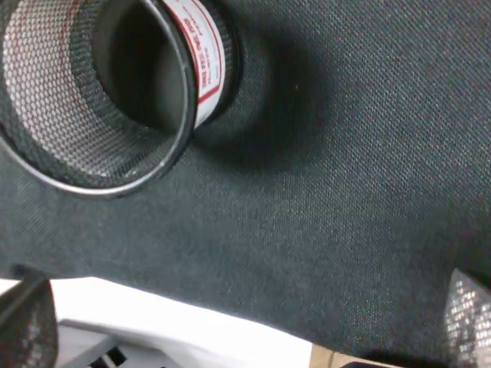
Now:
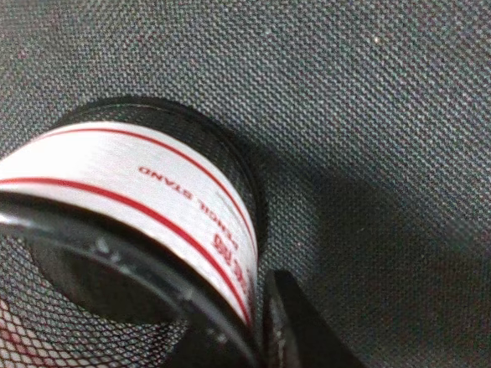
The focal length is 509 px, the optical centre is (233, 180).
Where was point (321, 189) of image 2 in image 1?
[316, 52]
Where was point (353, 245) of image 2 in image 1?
[333, 93]
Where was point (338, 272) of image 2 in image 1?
[322, 112]
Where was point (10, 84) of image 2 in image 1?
out of view
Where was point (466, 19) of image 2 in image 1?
out of view
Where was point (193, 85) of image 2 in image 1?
out of view
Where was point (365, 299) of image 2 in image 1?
[337, 132]
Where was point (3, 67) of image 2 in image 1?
out of view
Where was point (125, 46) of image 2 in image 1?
out of view
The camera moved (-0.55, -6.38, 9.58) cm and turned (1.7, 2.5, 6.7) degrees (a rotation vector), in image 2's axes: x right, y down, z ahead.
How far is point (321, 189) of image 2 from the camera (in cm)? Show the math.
Match in image 1: (316, 52)
Lens distortion: small
With the camera's turn undone = (316, 52) rotated by (-1.7, -2.5, -6.7) degrees = (278, 61)
Disparity in y = 61 - 189 = -128 px
Pixels from centre = 61 - 180 = -119 px
Depth = (focal length · move down - pixels from centre · move ahead) / disparity = (509 · (-6.38) - (-119) · 9.58) / (-128) = (-3247.42 - (-1140.02)) / (-128) = -2107.4 / (-128) = 16.5 cm
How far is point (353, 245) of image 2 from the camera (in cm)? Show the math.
Match in image 1: (333, 93)
Lens distortion: small
With the camera's turn undone = (333, 93) rotated by (-1.7, -2.5, -6.7) degrees = (300, 99)
Disparity in y = 99 - 245 = -146 px
Pixels from centre = 99 - 180 = -81 px
Depth = (focal length · move down - pixels from centre · move ahead) / disparity = (509 · (-6.38) - (-81) · 9.58) / (-146) = (-3247.42 - (-775.98)) / (-146) = -2471.44 / (-146) = 16.9 cm
